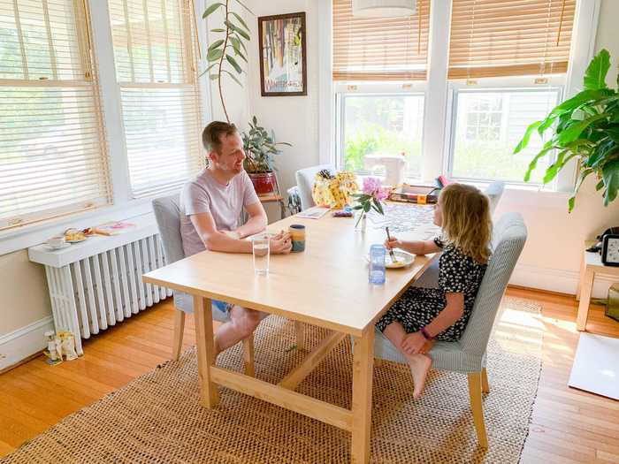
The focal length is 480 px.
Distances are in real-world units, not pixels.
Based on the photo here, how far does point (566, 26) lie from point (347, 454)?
2.86 meters

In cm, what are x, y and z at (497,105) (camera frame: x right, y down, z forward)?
(134, -90, 339)

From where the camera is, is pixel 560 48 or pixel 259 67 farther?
pixel 259 67

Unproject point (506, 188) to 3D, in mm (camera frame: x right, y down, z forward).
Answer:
(1394, -307, 3375)

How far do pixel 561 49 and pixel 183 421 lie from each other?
3.10 meters

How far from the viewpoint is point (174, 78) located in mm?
3457

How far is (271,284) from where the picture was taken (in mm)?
1688

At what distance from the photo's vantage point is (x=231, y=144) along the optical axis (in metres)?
2.21

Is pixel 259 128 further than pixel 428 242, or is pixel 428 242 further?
pixel 259 128

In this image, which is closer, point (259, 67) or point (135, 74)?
point (135, 74)

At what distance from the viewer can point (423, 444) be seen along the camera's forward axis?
1.91 m

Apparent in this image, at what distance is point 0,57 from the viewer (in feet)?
7.78

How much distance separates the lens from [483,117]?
3451mm

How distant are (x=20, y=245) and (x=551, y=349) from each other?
2.94 meters

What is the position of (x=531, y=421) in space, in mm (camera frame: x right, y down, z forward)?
(962, 818, 2061)

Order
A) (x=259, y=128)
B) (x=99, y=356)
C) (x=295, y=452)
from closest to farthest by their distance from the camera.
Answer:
(x=295, y=452), (x=99, y=356), (x=259, y=128)

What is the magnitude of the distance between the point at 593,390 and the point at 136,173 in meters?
2.95

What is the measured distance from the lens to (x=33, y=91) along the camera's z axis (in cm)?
255

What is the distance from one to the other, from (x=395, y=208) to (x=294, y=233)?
104 centimetres

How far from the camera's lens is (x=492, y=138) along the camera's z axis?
3.45 m

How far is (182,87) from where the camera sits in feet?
11.6

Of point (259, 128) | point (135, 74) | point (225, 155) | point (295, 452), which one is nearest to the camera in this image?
point (295, 452)

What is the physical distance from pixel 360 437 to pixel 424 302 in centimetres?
57
